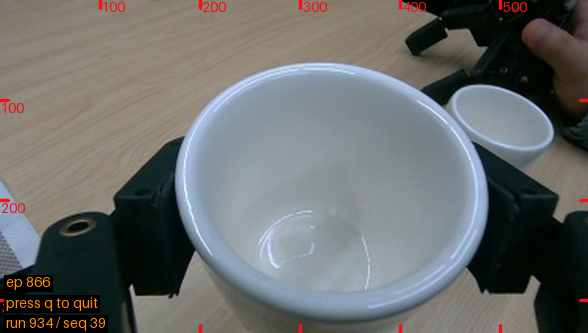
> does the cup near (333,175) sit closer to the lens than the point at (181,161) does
no
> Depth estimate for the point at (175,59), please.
The depth is 341 mm.
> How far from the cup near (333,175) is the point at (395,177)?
Roughly 24 mm in a straight line.
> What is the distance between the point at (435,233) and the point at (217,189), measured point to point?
approx 59 mm
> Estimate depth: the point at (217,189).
Its depth is about 94 mm.
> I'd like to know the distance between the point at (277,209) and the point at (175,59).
273 mm
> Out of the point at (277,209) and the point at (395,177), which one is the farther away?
The point at (277,209) is further.
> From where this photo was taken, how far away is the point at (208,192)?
Around 86 mm.
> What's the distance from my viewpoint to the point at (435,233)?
About 86 mm.
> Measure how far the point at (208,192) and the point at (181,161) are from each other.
roughly 11 mm
